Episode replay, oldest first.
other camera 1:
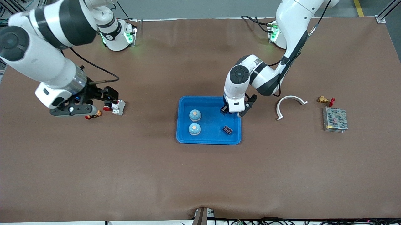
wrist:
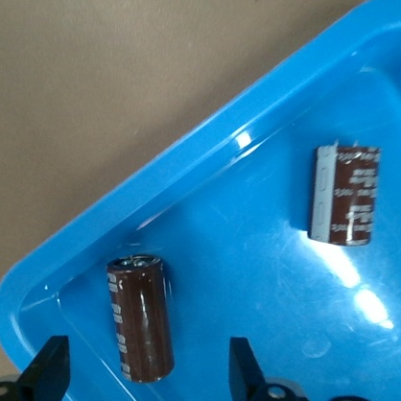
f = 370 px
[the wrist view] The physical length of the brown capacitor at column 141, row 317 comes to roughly 7 cm.
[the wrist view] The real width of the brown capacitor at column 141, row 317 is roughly 3 cm.
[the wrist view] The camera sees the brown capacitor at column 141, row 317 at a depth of 18 cm.
